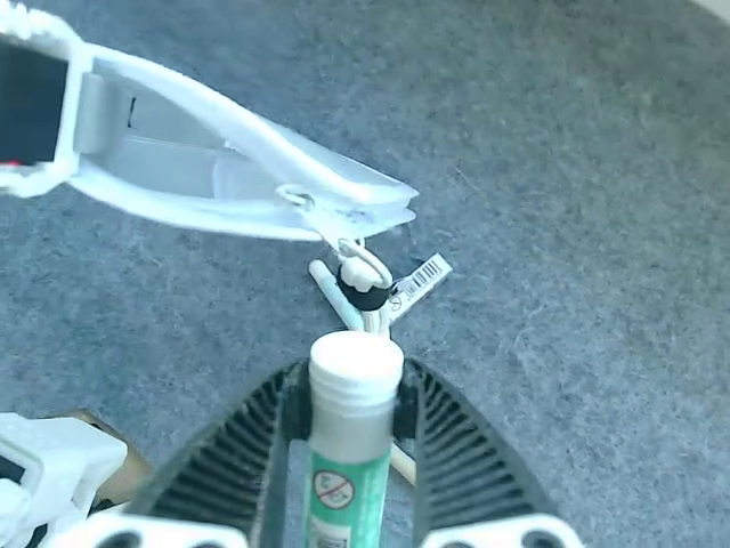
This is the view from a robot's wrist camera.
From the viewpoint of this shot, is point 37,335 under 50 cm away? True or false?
True
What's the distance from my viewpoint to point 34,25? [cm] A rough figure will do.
It's 13 cm away.
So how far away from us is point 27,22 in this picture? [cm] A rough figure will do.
Point 27,22 sits about 13 cm away.
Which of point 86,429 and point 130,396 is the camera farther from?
Point 130,396 lies farther out.
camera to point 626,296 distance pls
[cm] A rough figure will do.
34 cm.
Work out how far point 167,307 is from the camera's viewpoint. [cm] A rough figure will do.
Roughly 34 cm.
